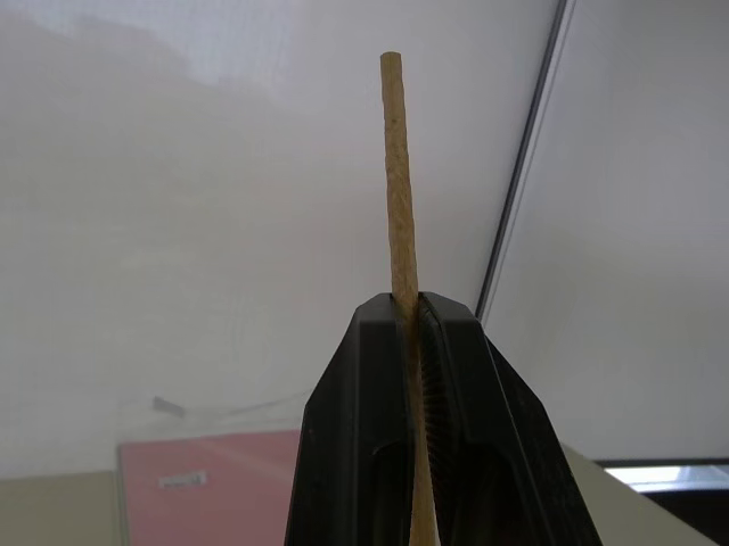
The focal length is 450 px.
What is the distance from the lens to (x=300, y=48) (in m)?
0.521

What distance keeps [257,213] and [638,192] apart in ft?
2.109

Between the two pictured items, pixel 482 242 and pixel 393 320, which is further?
pixel 482 242

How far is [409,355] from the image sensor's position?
9.1 cm

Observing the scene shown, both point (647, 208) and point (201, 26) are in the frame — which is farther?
point (647, 208)

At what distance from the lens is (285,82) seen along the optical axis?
1.733 ft

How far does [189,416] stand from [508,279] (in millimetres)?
528

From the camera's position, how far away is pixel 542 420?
6.4cm

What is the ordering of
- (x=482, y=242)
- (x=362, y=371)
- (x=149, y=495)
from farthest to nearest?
(x=482, y=242) > (x=149, y=495) > (x=362, y=371)

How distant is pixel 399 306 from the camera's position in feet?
0.306

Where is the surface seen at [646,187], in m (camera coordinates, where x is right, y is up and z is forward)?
(0.488, 0.151, 0.769)

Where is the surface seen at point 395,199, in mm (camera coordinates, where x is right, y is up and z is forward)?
(7, 17, 100)

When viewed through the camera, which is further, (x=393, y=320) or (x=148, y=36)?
(x=148, y=36)

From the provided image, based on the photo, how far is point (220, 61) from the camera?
50.2cm

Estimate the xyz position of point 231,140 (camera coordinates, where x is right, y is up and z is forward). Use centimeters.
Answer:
(-15.7, 15.9, 53.0)

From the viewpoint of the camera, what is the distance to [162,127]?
0.504 metres

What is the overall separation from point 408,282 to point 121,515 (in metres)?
0.468

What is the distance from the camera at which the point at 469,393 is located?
6.5cm

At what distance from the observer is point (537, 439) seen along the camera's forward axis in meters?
0.061

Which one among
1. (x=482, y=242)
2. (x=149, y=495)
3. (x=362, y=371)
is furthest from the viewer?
(x=482, y=242)

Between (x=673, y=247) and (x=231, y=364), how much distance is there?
0.795 meters

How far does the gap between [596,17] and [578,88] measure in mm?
96
